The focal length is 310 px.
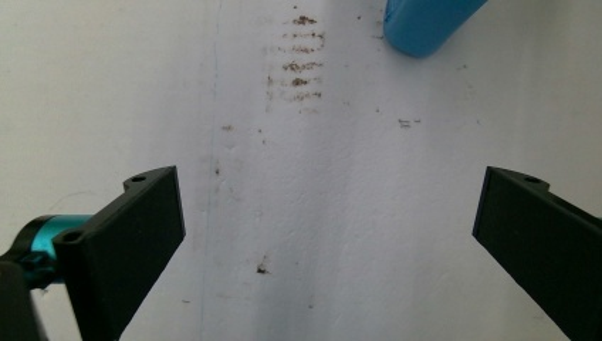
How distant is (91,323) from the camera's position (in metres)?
0.061

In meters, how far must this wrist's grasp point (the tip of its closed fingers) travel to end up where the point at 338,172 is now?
0.106

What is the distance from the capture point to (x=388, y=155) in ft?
0.718

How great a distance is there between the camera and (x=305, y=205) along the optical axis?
218 millimetres

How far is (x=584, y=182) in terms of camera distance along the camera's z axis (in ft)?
0.716

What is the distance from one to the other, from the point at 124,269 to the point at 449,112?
21.9 centimetres

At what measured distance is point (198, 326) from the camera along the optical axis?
0.704 feet

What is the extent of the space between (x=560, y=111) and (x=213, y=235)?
263mm

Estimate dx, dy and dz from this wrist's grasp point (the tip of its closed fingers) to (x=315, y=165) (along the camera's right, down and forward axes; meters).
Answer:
(0.001, -0.011, 0.105)

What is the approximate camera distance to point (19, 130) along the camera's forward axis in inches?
8.68

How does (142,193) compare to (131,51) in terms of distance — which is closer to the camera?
(142,193)

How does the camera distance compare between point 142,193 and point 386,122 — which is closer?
point 142,193

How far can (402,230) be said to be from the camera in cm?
21.7

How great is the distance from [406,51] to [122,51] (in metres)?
0.204

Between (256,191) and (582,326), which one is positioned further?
(256,191)

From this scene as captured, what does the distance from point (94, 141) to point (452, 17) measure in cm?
24.6

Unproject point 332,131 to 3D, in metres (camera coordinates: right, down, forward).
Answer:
(0.023, -0.028, 0.220)

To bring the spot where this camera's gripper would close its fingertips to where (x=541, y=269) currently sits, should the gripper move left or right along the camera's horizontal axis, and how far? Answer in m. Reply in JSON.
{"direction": "right", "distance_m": 0.049}

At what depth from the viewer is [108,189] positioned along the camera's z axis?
219 millimetres

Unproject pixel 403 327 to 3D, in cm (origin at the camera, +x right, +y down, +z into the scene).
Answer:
(7.2, 11.0, 21.5)

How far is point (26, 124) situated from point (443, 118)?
0.985 ft

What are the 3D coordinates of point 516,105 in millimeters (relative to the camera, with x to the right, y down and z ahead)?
(154, -46, 220)

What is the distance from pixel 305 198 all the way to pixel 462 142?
11.8cm

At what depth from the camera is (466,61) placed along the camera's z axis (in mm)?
221

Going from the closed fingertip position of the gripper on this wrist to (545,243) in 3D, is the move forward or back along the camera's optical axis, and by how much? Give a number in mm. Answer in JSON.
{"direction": "back", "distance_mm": 40}
